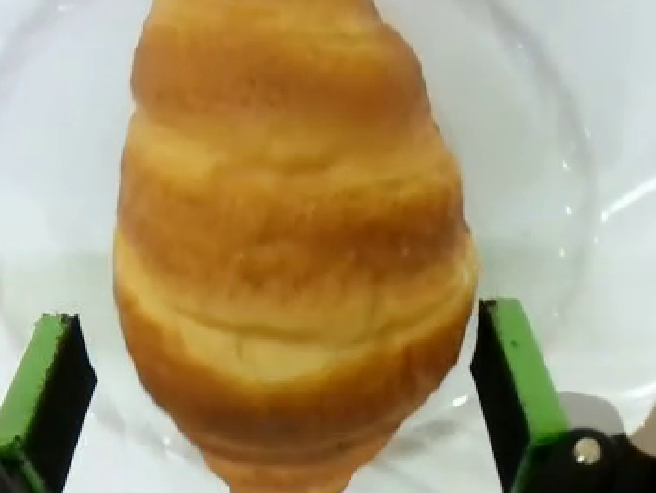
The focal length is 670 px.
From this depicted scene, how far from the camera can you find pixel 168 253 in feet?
0.351

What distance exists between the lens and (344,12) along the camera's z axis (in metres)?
0.100

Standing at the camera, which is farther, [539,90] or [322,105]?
[539,90]

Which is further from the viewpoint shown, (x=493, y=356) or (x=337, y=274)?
(x=493, y=356)

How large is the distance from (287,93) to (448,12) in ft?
0.122

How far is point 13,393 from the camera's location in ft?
0.373

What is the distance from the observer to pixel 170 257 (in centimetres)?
10.7

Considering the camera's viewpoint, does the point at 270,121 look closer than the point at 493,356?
Yes

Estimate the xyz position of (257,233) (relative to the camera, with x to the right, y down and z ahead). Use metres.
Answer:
(-0.011, -0.002, 0.102)

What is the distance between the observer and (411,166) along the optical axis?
10.9 centimetres

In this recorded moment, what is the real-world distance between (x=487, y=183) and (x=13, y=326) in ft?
0.382

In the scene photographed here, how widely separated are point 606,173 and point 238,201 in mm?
77

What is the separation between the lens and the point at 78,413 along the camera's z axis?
0.425 feet

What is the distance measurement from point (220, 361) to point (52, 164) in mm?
57

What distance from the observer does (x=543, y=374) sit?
11.8 cm

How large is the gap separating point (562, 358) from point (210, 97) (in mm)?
107

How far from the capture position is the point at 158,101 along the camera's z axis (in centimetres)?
10.2

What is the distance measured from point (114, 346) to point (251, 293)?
68mm

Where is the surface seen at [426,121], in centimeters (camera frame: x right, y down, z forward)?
(1.7, -2.1, 11.3)

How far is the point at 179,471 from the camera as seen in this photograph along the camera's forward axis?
180 mm

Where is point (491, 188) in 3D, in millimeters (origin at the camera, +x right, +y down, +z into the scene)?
(33, -11, 133)
